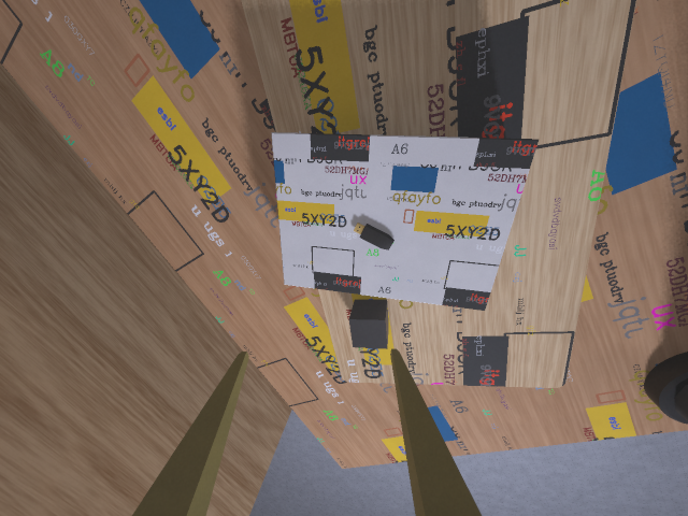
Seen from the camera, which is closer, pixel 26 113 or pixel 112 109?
pixel 112 109

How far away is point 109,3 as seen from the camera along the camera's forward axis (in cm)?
23.6

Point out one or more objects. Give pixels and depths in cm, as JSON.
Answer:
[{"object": "cube", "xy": [369, 324], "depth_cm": 27.7}, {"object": "box", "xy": [405, 199], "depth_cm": 19.7}, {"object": "plug", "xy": [374, 235], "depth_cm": 20.9}]

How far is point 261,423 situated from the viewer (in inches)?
24.17

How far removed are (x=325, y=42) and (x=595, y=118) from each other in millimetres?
225

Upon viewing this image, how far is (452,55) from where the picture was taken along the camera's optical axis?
0.662 ft

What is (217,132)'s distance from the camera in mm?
265

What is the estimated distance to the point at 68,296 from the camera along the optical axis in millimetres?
412

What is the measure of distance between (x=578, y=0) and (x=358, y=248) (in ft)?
0.758

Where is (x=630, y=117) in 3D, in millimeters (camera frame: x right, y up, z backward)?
(221, 108, -197)

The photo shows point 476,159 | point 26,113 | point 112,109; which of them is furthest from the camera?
point 26,113

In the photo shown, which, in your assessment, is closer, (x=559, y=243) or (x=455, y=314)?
(x=559, y=243)

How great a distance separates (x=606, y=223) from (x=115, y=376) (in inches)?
26.80

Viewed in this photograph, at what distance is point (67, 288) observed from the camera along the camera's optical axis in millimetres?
414

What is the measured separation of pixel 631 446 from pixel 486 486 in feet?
3.012

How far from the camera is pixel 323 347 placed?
1.184ft

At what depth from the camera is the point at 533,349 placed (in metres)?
0.295

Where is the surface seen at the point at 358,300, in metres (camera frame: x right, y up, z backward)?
(0.018, -0.052, -0.311)
